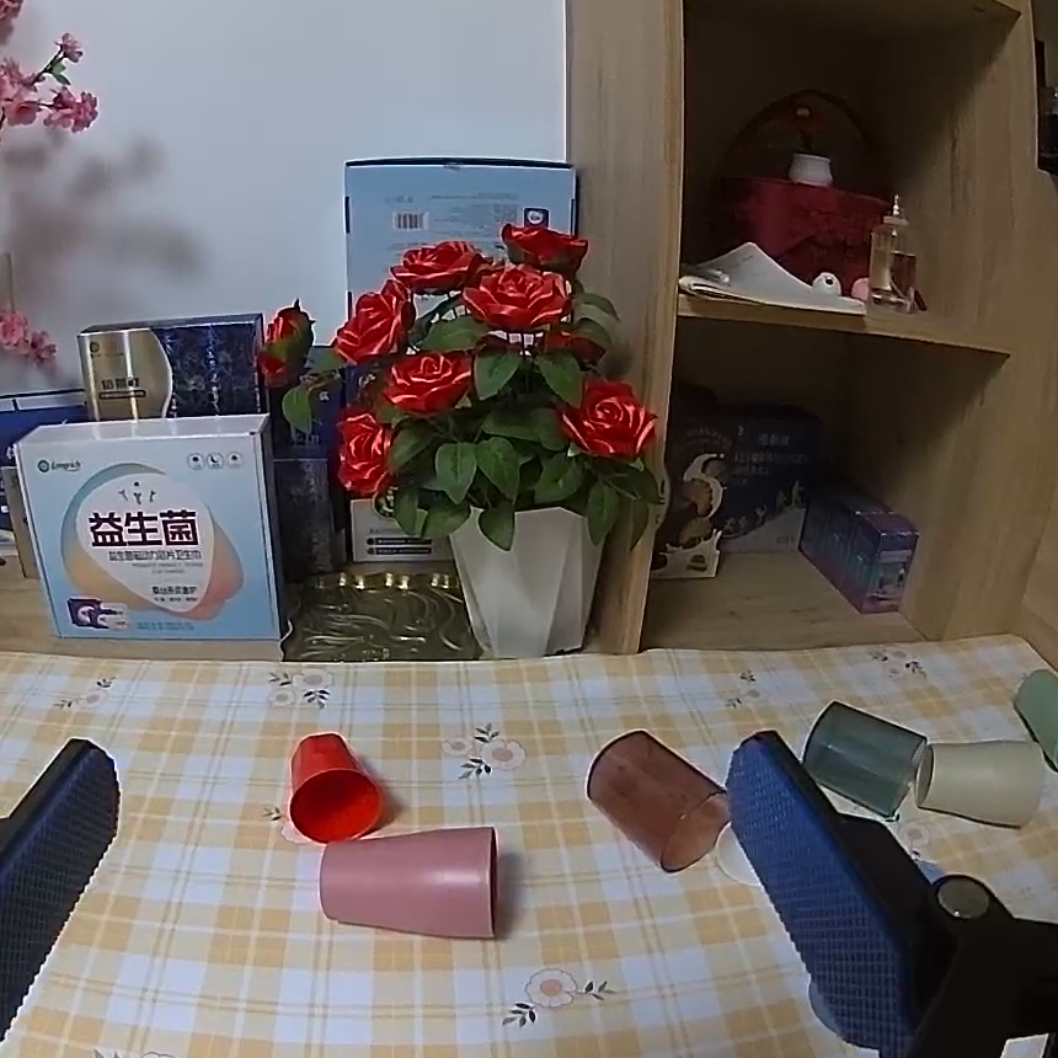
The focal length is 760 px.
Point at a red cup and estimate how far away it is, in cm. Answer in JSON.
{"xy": [331, 796], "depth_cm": 52.4}
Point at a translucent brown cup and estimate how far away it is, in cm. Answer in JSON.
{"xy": [645, 785], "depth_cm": 48.4}
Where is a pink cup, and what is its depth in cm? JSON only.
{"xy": [433, 880], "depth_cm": 41.1}
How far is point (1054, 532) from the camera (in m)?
0.662
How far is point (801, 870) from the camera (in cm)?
8.4
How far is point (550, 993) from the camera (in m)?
0.389
